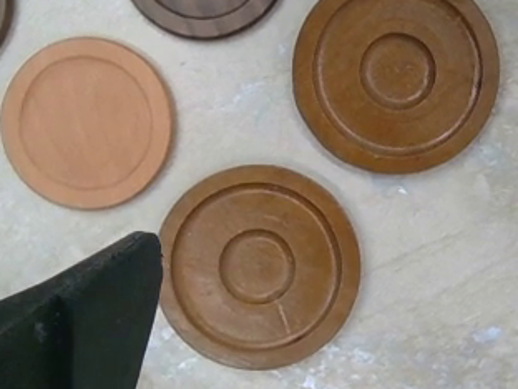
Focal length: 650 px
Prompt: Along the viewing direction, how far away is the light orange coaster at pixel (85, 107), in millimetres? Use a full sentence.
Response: In this image, the depth of the light orange coaster at pixel (85, 107) is roughly 341 millimetres.

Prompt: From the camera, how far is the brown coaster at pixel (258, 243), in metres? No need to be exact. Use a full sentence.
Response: The brown coaster at pixel (258, 243) appears at a camera distance of 0.35 metres.

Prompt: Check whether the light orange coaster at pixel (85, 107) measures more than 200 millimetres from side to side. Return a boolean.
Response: false

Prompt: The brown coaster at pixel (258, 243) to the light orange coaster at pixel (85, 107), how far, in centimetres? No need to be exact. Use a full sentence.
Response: The 3D distance between the brown coaster at pixel (258, 243) and the light orange coaster at pixel (85, 107) comes to 12 centimetres.

